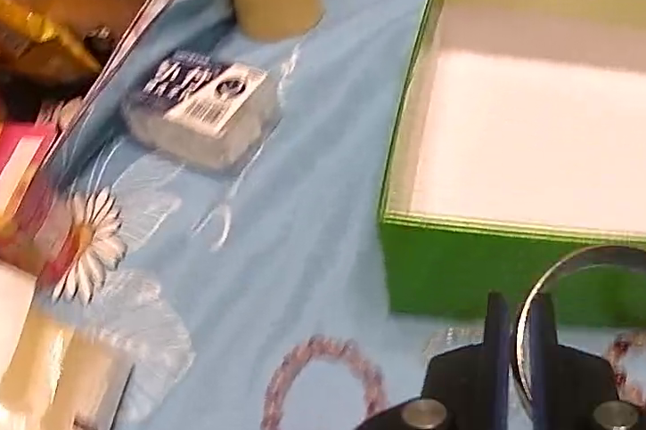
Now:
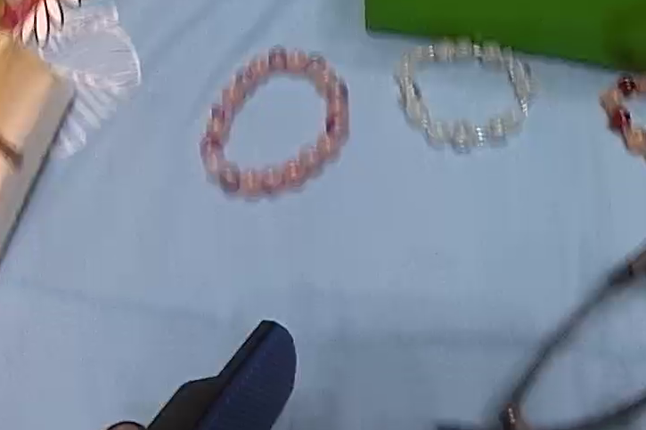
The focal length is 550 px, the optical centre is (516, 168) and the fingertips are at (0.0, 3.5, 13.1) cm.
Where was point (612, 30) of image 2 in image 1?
[607, 293]
